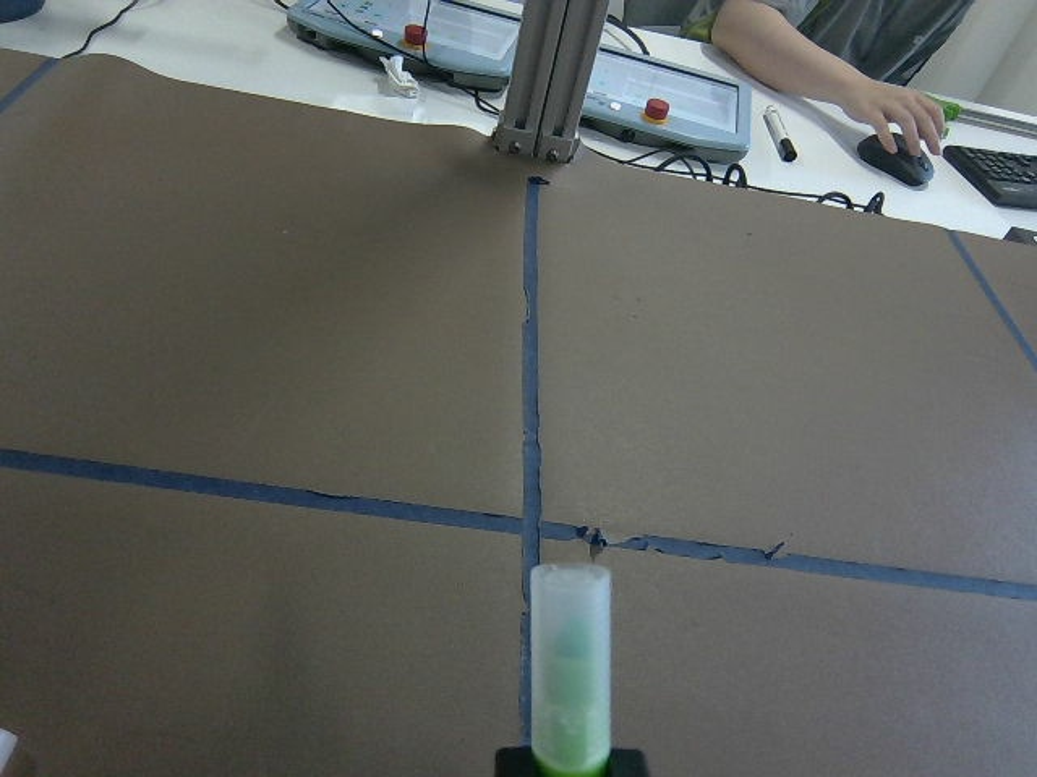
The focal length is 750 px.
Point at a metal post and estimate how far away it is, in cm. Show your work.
Location: (538, 81)
Opposite edges: (512, 67), (589, 83)
Apparent span = √((589 − 512)² + (83 − 67)²) = 79 px
Real span ≈ 6.1 cm
Distance from the camera = focal length × real span ÷ apparent span = 750 × 6.1 ÷ 79 = 57.9 cm
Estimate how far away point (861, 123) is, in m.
1.151
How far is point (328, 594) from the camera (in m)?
0.334
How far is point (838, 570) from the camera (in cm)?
40.0
